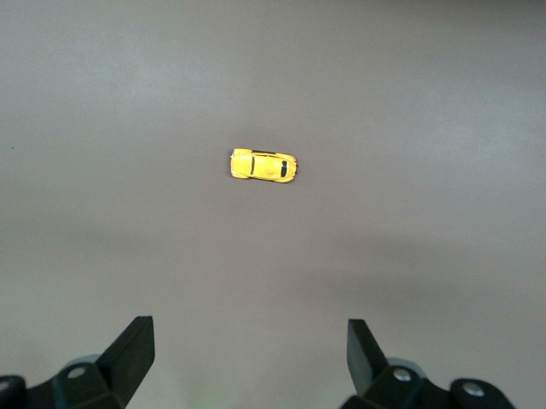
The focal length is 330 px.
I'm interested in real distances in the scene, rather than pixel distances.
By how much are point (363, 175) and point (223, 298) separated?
330mm

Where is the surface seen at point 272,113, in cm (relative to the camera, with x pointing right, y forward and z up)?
(-0.4, 54.0, 15.1)

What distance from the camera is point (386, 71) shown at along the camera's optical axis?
525mm

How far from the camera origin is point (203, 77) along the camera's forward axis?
0.530m

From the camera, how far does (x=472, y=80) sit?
0.526m

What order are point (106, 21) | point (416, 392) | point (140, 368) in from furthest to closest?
point (106, 21)
point (140, 368)
point (416, 392)

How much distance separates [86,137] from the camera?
21.59 inches

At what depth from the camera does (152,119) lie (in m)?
0.543

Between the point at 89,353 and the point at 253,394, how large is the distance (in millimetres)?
323

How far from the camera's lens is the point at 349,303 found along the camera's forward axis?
23.48 inches

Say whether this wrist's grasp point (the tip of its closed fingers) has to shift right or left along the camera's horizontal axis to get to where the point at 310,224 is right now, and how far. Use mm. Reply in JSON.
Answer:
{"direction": "right", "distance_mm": 73}

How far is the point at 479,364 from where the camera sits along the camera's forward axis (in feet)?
2.005

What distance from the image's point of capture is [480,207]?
56.2 cm

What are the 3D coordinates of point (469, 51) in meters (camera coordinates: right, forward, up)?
(0.308, 0.518, 0.245)

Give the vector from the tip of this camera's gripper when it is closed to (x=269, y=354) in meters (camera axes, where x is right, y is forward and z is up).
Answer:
(0.000, 0.453, -0.219)

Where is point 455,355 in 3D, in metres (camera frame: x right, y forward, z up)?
(0.338, 0.610, -0.280)

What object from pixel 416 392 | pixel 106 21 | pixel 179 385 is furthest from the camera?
pixel 179 385

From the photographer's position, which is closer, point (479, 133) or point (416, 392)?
point (416, 392)

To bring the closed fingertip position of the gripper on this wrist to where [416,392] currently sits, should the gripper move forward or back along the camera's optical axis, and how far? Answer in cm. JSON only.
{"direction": "back", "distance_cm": 6.4}

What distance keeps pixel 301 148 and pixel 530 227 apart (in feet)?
1.377

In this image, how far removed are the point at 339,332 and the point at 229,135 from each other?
0.406 m

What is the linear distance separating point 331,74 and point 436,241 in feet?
1.105

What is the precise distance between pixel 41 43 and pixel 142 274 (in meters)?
0.413

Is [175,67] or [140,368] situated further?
[175,67]

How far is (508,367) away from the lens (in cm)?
61.1

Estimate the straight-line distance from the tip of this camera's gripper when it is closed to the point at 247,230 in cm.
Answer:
41.3
